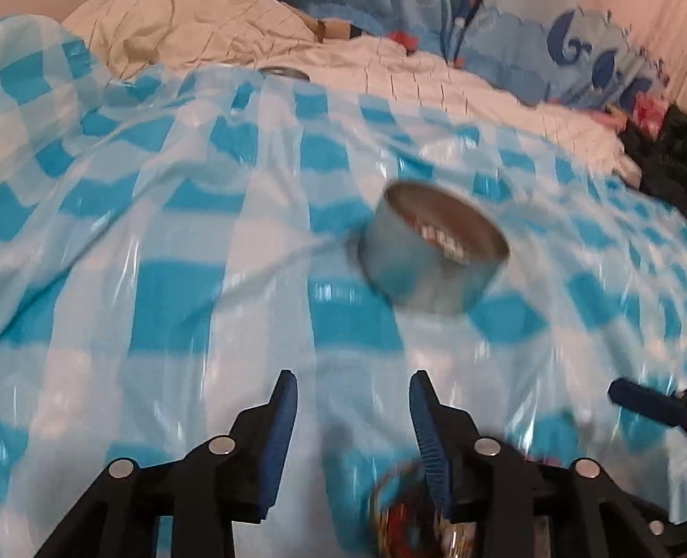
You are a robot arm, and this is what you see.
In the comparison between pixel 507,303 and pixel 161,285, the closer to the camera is pixel 161,285.
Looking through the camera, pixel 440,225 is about 268 mm away.
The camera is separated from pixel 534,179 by 451 mm.
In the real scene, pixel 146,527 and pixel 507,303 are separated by 258 mm, point to point.
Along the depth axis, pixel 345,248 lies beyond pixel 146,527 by 192 mm.
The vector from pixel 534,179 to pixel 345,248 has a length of 374 mm.
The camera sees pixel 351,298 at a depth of 216 mm.
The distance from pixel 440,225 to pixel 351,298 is 105 mm.
